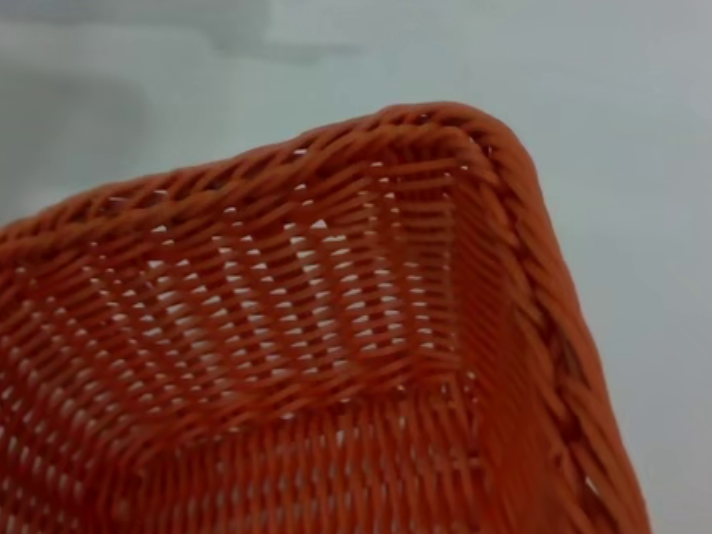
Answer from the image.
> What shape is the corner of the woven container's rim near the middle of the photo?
It is a rounded corner.
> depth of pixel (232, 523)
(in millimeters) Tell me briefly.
Looks like 356mm.
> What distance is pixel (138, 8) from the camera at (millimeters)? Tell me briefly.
About 607mm from the camera.
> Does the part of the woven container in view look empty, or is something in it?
The part of it in view looks empty.
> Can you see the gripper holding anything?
No, the gripper's fingers aren't in view, so nothing can be seen held in them.
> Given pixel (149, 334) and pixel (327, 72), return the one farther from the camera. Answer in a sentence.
It's pixel (327, 72).
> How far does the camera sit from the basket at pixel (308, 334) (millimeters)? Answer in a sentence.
The camera is 373mm from the basket at pixel (308, 334).
